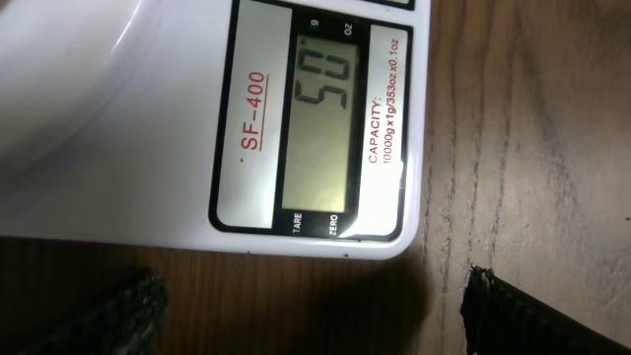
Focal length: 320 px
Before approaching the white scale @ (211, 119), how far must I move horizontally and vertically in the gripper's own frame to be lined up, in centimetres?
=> Left: 2.9cm / up: 4.7cm
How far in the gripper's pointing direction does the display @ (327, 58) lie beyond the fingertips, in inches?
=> 1.3in
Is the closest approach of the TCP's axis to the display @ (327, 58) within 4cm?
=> Nope
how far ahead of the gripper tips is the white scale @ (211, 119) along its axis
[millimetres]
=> 17mm
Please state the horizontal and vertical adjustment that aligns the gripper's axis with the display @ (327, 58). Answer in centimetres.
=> Right: 0.4cm / up: 6.2cm
